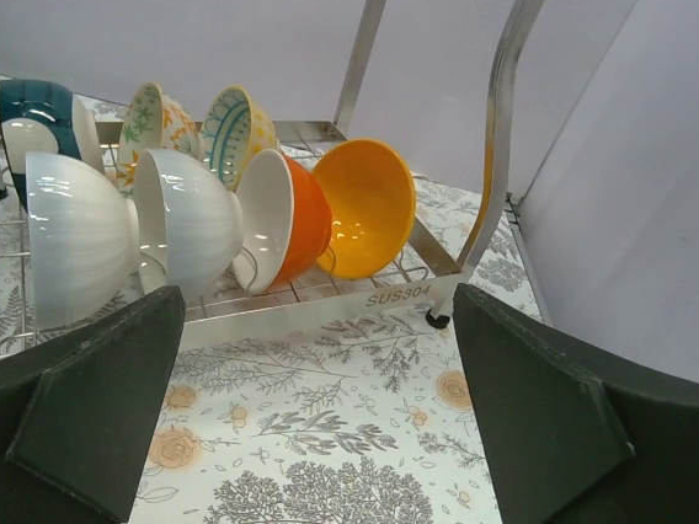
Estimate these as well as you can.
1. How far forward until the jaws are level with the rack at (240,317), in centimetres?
9.0 centimetres.
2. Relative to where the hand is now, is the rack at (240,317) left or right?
Left.
